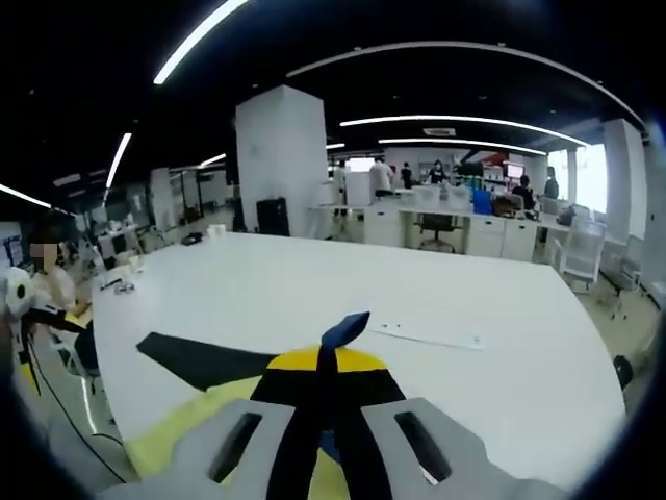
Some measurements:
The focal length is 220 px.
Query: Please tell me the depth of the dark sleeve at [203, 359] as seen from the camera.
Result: 0.39 m.
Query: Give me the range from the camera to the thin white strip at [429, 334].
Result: 0.45 m.
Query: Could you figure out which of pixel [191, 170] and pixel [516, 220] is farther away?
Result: Pixel [191, 170].
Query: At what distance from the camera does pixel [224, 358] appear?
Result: 0.40 m.
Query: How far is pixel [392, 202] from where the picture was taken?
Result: 2.64 m.
